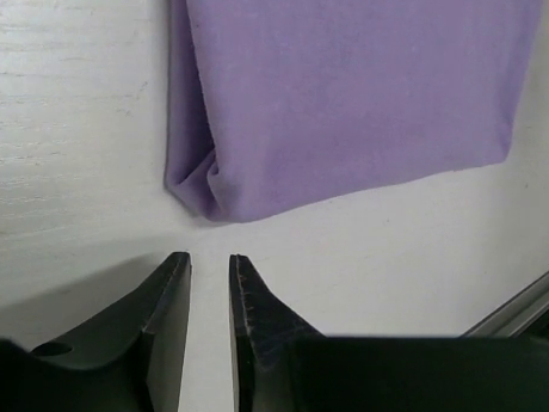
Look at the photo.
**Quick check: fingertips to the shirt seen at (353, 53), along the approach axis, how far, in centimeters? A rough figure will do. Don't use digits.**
Nine centimetres.

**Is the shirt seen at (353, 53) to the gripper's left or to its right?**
Right.

